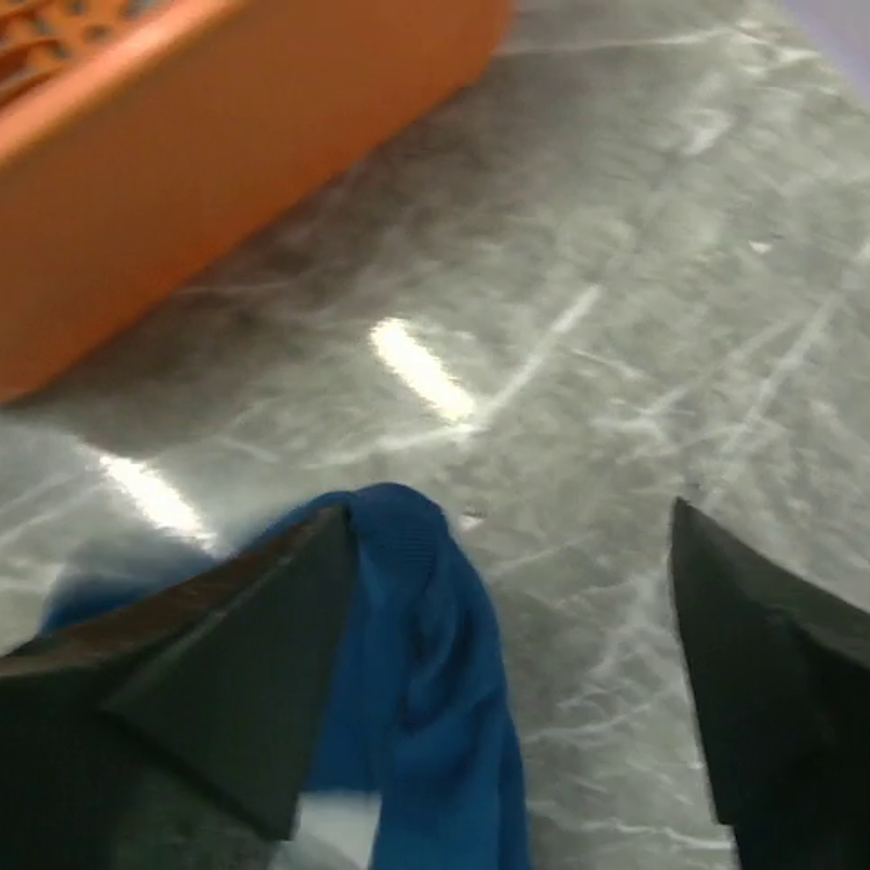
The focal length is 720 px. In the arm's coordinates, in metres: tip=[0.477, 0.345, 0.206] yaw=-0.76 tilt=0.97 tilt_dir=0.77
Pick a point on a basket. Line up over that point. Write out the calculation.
Basket: pixel (124, 136)
Going straight down, the gripper lands at: (501, 506)
Gap right in the picture ≈ -0.106 m
Gap up in the picture ≈ 0.102 m
Picture right, in the arm's axes = (cos(yaw), sin(yaw)) = (cos(-0.76), sin(-0.76)) = (0.725, -0.689)
Picture up, in the arm's axes = (-sin(yaw), cos(yaw)) = (0.689, 0.725)
Move = gap right · picture right + gap up · picture up = -0.106 · (0.725, -0.689) + 0.102 · (0.689, 0.725) = (-0.007, 0.147) m
New position = tip + move = (0.477, 0.345) + (-0.007, 0.147) = (0.470, 0.492) m
Length of the move = √((-0.007)² + 0.147²) = 0.147 m
Lined up before the move (within 0.02 m)? 0.147 ≥ 0.02, so no
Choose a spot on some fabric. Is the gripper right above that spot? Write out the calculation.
Fabric: pixel (417, 733)
Going straight down, the gripper lands at: (501, 506)
Gap right in the picture ≈ -0.036 m
Gap up in the picture ≈ -0.099 m
Picture right, in the arm's axes = (cos(yaw), sin(yaw)) = (cos(-0.76), sin(-0.76)) = (0.725, -0.689)
Picture up, in the arm's axes = (-sin(yaw), cos(yaw)) = (0.689, 0.725)
Move = gap right · picture right + gap up · picture up = -0.036 · (0.725, -0.689) + (-0.099) · (0.689, 0.725) = (-0.094, -0.047) m
New position = tip + move = (0.477, 0.345) + (-0.094, -0.047) = (0.383, 0.298) m
Length of the move = √((-0.094)² + (-0.047)²) = 0.105 m
Lined up (within 0.02 m)? 0.105 ≥ 0.02, so no
